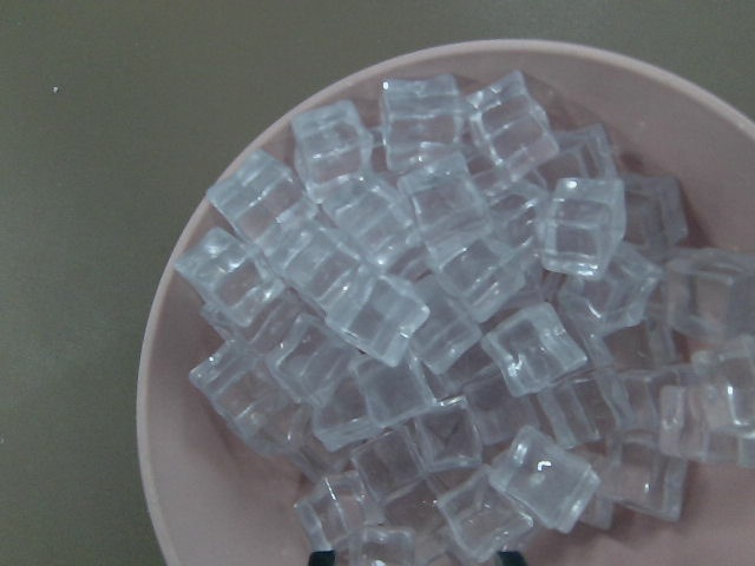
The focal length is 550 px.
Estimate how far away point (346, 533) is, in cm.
19.9
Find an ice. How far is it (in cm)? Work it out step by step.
Location: (531, 347)
Endpoints: (512, 316), (552, 381)
Span in the image = sqrt((552 - 512)^2 + (381 - 316)^2) = 76 px
True span ≈ 2.5 cm
Depth = focal length * true span / span in the image = 550 * 2.5 / 76 = 18.1 cm
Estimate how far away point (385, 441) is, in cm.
20.1
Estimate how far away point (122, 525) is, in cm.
27.1
